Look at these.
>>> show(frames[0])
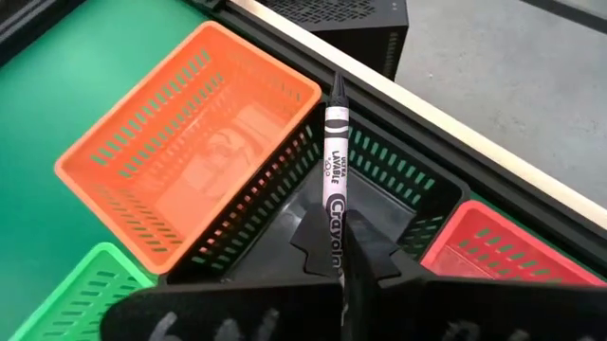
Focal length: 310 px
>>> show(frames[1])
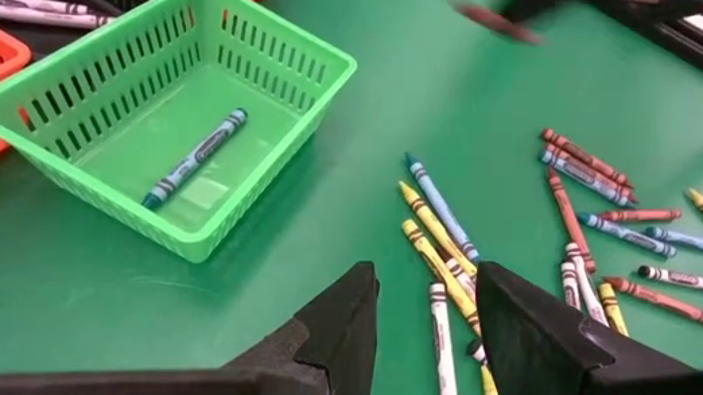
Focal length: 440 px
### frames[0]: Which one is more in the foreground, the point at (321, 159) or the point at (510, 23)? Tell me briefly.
The point at (321, 159), by the look of it.

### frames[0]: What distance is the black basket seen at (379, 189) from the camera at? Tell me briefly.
The depth is 23 cm.

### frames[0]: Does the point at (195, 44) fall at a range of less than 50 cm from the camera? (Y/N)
Y

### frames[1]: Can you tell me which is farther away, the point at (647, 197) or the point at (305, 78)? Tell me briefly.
The point at (647, 197) is more distant.

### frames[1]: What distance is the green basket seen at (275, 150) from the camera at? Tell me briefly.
Roughly 22 cm from the viewpoint.

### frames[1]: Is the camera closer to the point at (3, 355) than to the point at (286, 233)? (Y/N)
Y

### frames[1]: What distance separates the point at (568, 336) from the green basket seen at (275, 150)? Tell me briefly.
Around 17 cm.

